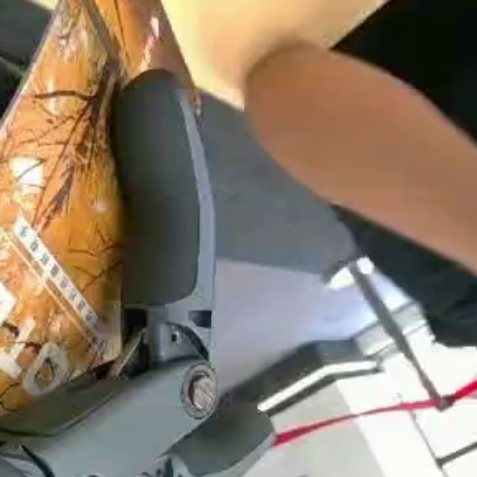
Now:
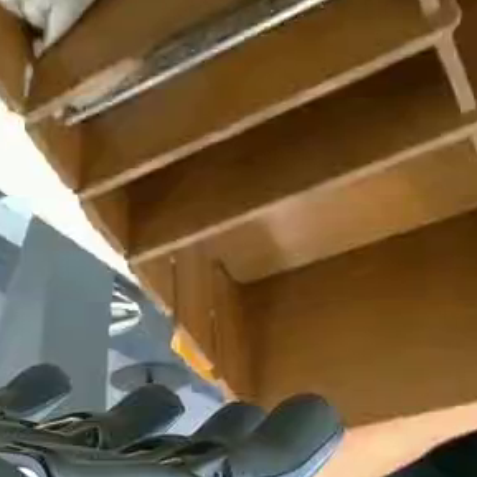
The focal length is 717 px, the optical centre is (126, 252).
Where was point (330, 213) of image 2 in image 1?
out of view
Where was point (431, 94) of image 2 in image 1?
out of view
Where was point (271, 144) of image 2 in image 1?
out of view
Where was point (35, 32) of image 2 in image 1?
out of view
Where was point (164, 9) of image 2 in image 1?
out of view
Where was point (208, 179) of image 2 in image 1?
out of view
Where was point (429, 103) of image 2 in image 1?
out of view
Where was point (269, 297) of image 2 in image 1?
out of view
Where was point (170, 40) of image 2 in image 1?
out of view
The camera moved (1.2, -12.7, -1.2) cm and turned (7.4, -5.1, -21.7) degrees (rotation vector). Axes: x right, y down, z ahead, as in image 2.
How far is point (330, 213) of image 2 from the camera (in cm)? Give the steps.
Same point in image 1: out of view, so can't triangulate
Depth by eye ≈ 24.1 cm
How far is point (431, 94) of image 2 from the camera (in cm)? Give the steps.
Same point in image 1: out of view, so can't triangulate
Depth by eye ≈ 17.5 cm
